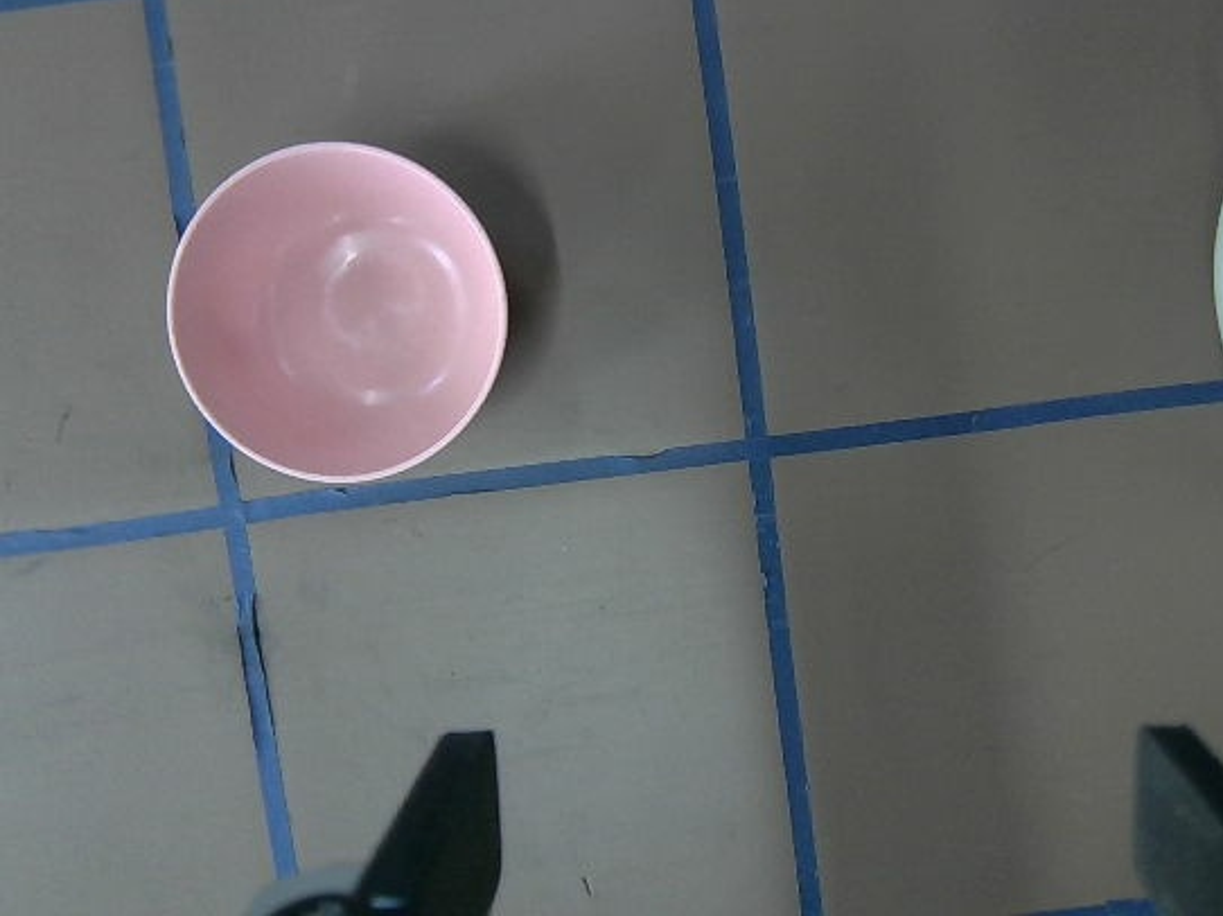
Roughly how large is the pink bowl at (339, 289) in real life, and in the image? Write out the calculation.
Actual size ≈ 13.4 cm
Opposite edges: (337, 143), (337, 481)
Size in the image = 481 − 143 = 338 px
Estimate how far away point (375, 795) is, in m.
0.482
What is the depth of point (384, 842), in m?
0.117
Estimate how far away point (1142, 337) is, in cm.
46.9
